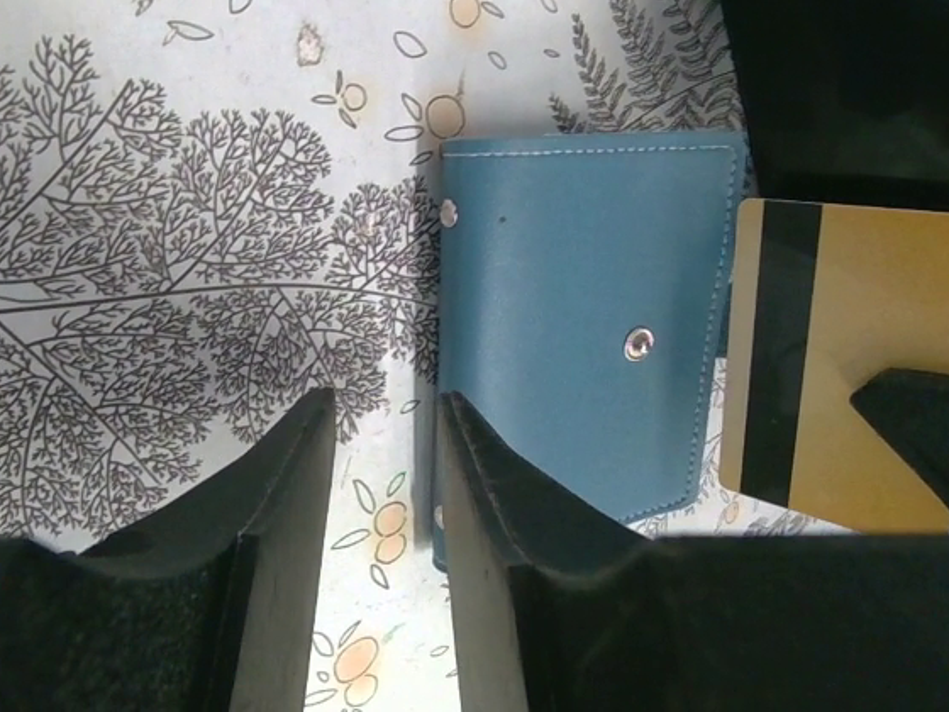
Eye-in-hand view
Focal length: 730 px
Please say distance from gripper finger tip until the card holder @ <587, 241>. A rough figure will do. Approximately 6 cm
